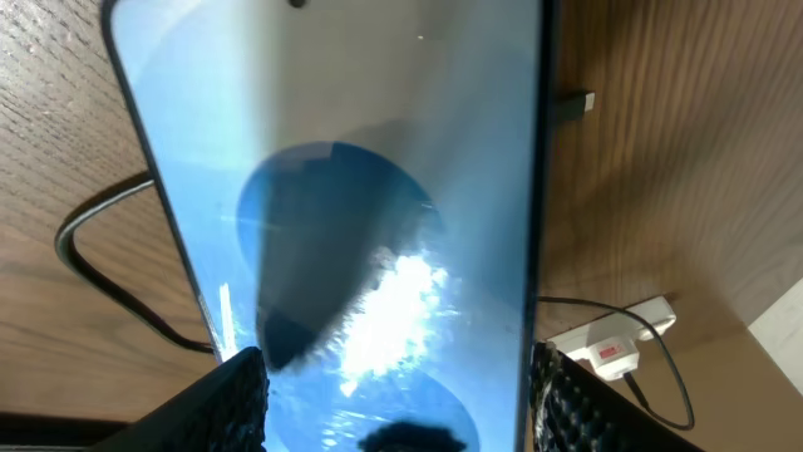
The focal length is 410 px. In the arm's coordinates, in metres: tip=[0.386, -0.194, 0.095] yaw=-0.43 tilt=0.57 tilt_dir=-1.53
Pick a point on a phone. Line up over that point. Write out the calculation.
Phone: at (339, 114)
Where the gripper would land: (400, 370)
Gap right in the picture ≈ -0.003 m
Gap up in the picture ≈ 0.056 m
Picture right, in the arm's axes = (cos(yaw), sin(yaw)) = (cos(-0.43), sin(-0.43)) = (0.909, -0.417)
Picture up, in the arm's axes = (-sin(yaw), cos(yaw)) = (0.417, 0.909)
Move = gap right × picture right + gap up × picture up = -0.003 × (0.909, -0.417) + 0.056 × (0.417, 0.909) = (0.021, 0.052) m
Target = tip + move = (0.386, -0.194) + (0.021, 0.052) = (0.407, -0.142) m
Length of the move = √(0.021² + 0.052²) = 0.056 m
Already lined up (within 0.02 m)? 0.056 ≥ 0.02, so no
